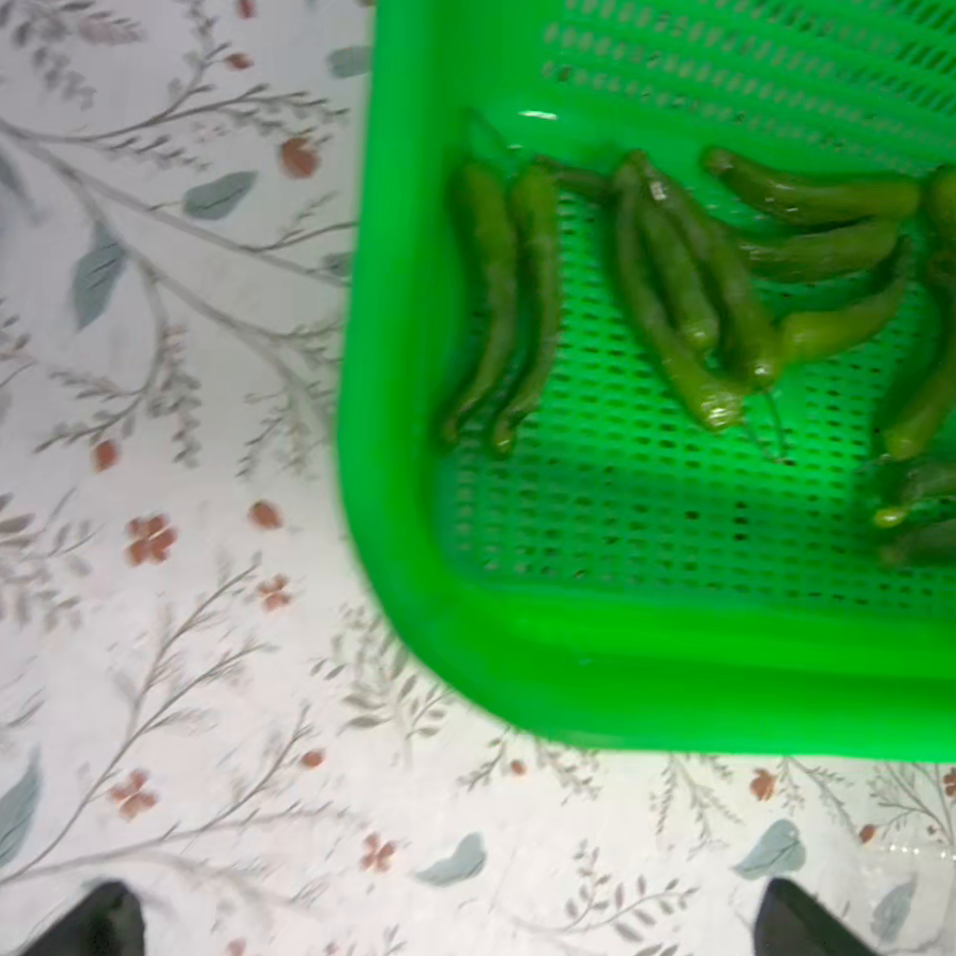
left or right for the green basket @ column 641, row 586
Answer:
right
Along the line the hand is pointing, how far ahead of the fingertips does the green basket lie? Answer in m.
Answer:
0.155
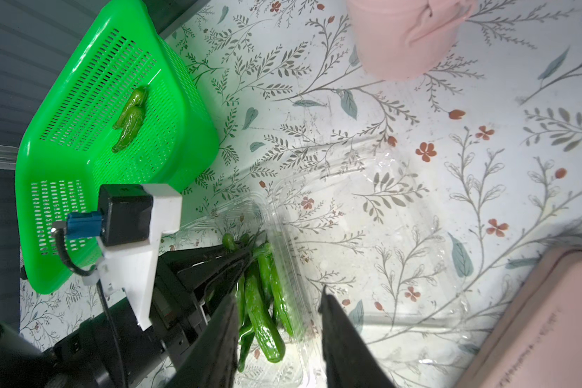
left or right for the green basket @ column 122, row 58
Answer:
left
Along the line the hand is pointing, how far ahead of the fingertips does the green basket lie? Answer in m.
Answer:
0.354
